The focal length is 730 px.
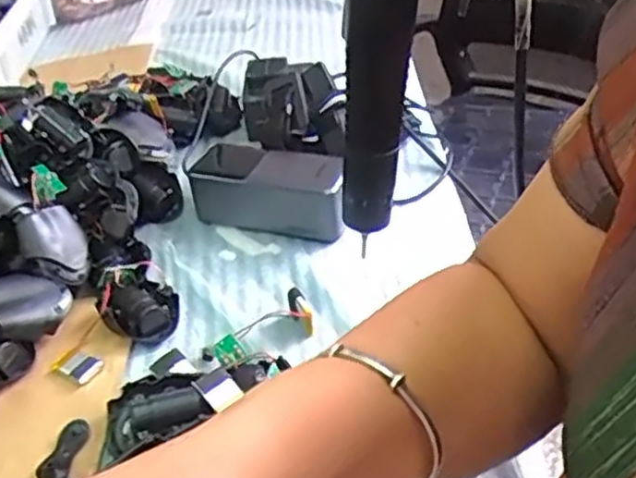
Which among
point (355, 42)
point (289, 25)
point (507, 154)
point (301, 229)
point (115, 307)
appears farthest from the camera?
point (507, 154)

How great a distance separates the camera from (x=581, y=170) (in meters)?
0.301

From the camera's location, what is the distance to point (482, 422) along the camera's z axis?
1.035 feet

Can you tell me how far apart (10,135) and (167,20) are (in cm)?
44.4

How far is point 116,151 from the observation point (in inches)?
23.70

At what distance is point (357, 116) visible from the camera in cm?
44.1

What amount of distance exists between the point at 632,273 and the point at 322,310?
28.3 cm

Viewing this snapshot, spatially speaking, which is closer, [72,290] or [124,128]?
[72,290]

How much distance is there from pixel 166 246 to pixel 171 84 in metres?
0.234

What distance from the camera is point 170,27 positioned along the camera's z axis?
96.4 cm

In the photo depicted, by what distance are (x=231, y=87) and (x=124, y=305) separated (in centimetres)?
34.6

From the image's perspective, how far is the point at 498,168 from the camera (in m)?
1.181

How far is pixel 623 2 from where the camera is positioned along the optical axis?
28.1 cm

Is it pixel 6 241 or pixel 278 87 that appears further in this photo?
pixel 278 87

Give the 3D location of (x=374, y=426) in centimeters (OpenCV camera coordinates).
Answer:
(2.0, 6.8, 26.3)

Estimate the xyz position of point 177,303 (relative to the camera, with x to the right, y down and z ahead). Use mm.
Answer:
(-101, 47, 525)

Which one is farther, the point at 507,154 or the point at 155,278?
the point at 507,154

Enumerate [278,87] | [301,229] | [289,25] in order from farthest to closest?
[289,25], [278,87], [301,229]

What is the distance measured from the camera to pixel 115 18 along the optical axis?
1049 millimetres

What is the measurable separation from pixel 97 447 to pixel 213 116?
0.365 meters

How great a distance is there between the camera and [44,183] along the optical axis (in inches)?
22.24

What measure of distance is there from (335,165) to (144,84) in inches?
10.77

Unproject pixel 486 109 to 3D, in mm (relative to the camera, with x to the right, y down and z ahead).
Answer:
(300, -230, 1324)
